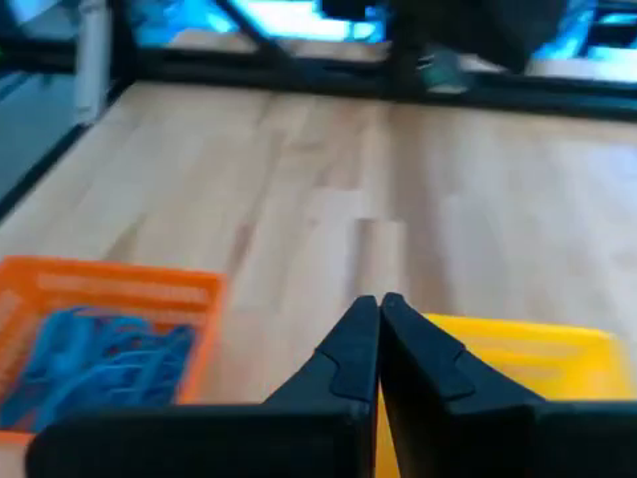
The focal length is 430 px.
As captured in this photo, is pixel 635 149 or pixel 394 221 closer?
pixel 394 221

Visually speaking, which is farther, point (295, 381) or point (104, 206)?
point (104, 206)

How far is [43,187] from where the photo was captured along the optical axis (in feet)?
1.417

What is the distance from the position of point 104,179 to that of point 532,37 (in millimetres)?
405

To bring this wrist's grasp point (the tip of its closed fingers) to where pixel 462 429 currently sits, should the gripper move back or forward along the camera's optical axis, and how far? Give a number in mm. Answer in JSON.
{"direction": "back", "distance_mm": 57}

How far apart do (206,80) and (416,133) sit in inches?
11.22

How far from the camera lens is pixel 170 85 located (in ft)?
1.900

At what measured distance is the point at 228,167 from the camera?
0.453m

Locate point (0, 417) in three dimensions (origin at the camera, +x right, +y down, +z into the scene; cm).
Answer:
(-19.4, 10.9, 27.1)

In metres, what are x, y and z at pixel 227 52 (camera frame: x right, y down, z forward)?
(-0.125, -0.257, 0.601)

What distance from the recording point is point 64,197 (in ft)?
1.387

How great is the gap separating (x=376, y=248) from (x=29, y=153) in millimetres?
381

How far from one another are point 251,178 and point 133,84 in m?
0.267

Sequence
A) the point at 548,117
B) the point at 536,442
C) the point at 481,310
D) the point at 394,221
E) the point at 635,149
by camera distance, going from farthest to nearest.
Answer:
the point at 548,117
the point at 635,149
the point at 394,221
the point at 481,310
the point at 536,442

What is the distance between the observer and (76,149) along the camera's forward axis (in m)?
0.477

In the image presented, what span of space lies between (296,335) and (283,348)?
0.045 ft

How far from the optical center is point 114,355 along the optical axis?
0.280 metres

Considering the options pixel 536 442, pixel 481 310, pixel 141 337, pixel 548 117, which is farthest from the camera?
pixel 548 117

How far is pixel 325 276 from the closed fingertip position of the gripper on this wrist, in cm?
24.6

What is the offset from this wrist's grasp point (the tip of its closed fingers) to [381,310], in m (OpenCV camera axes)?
(-0.003, -0.003, -0.016)

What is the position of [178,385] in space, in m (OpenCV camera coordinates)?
(-0.083, 0.088, 0.261)

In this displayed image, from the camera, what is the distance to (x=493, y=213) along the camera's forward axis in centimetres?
40.6

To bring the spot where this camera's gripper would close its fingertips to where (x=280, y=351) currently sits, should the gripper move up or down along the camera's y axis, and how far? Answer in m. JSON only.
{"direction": "down", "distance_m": 0.061}

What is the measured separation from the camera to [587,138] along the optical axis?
1.623 ft

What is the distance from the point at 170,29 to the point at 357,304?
2.169 ft

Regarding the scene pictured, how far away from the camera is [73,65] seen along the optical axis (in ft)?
1.940
